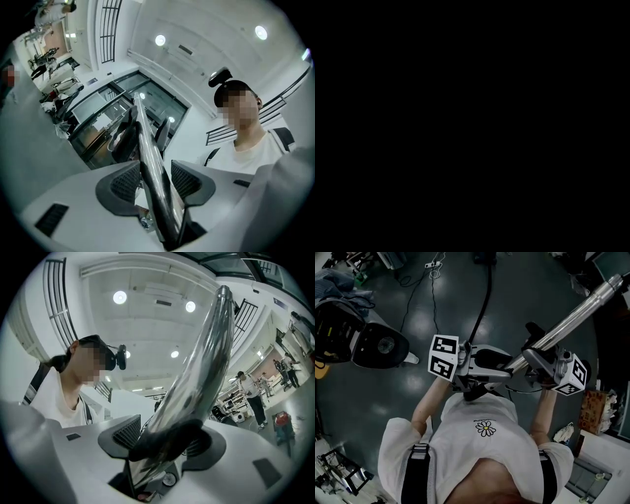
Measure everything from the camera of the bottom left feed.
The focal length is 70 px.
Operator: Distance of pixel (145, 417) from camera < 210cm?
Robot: no
